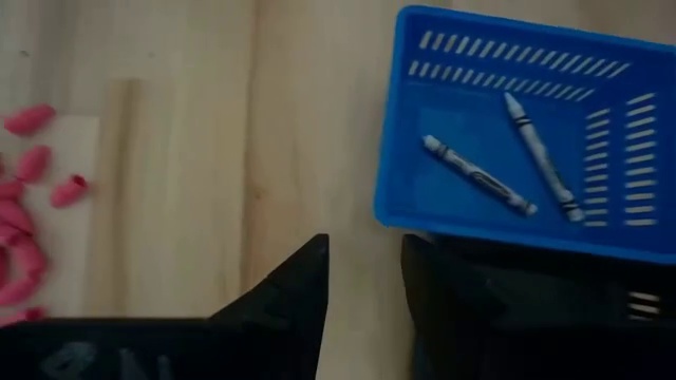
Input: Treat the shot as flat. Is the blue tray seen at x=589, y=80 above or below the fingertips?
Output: above
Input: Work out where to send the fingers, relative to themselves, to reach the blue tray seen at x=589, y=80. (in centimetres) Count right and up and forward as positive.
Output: (+14.0, +4.9, +11.8)
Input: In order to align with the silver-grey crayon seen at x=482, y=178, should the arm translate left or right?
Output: right
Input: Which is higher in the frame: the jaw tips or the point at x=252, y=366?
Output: the jaw tips
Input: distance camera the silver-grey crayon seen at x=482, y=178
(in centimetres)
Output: 21.3
